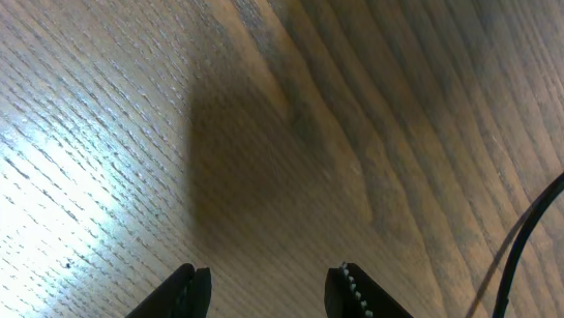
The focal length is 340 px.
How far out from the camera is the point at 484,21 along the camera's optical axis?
141mm

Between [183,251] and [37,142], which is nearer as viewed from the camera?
[37,142]

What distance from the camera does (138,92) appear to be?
0.370 feet

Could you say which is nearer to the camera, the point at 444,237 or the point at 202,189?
the point at 202,189

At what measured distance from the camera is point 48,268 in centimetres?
11.8

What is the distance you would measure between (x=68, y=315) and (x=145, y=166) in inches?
2.63

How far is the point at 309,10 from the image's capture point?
0.398ft

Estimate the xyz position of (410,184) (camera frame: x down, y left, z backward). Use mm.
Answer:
(12, -57, -151)

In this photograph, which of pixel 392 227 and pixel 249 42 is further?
pixel 392 227

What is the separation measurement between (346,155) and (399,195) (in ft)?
0.110

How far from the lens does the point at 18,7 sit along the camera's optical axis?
0.098 metres

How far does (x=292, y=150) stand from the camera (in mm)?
132

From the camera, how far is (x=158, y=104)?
0.378 feet

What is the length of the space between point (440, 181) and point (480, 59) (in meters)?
0.055

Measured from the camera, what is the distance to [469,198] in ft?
0.531

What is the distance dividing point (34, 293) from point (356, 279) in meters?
0.117

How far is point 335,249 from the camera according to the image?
0.488ft

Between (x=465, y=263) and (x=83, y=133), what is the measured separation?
0.182 meters

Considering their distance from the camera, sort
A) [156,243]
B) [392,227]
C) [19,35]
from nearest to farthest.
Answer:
[19,35], [156,243], [392,227]

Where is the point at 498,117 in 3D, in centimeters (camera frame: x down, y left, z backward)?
(-1.9, -9.8, -15.5)

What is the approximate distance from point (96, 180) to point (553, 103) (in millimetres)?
200

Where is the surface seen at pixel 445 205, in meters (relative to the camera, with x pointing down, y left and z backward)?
(0.022, -0.076, -0.159)

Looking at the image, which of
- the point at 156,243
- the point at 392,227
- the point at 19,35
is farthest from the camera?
the point at 392,227
